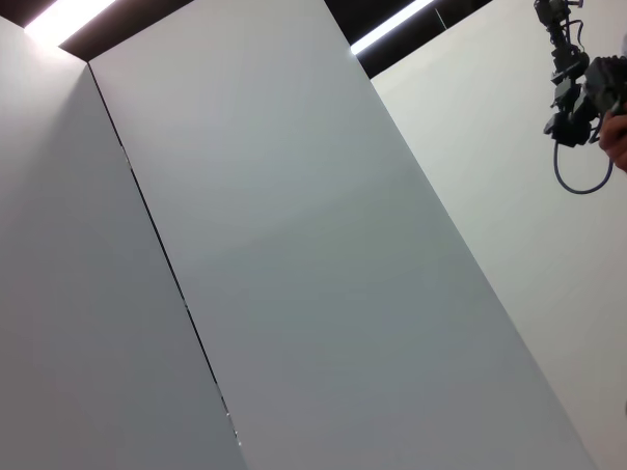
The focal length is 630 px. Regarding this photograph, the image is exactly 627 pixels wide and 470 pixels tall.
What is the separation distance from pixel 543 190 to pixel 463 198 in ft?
0.998

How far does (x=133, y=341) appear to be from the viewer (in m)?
0.860

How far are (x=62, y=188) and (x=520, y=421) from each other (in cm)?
69.7

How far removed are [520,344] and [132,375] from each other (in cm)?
50.5

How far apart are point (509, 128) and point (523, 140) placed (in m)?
0.082

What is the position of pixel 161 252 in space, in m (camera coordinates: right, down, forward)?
(-0.251, 0.029, 1.042)

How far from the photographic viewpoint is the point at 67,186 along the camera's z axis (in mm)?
917

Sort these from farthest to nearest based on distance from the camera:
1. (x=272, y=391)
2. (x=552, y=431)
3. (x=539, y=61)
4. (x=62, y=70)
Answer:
(x=539, y=61)
(x=62, y=70)
(x=272, y=391)
(x=552, y=431)

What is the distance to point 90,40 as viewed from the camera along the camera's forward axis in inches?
118.27

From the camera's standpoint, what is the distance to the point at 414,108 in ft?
9.087

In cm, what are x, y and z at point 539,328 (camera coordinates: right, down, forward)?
(82.2, 34.1, 232.8)

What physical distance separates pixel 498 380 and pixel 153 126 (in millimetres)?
696

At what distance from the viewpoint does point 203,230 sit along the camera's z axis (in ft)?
3.379

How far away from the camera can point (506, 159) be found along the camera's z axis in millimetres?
2515

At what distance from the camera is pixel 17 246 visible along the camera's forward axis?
76.3 centimetres

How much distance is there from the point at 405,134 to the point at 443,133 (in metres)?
0.172

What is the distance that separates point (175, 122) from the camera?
1083 millimetres

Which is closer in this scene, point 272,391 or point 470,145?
point 272,391

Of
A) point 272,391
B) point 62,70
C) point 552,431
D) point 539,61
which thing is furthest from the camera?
point 539,61

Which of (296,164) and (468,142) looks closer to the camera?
(296,164)

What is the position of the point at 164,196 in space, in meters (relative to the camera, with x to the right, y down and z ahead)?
(-0.251, -0.065, 1.067)

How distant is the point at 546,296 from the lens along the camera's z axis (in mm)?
2338

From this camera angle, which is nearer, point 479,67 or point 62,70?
point 62,70
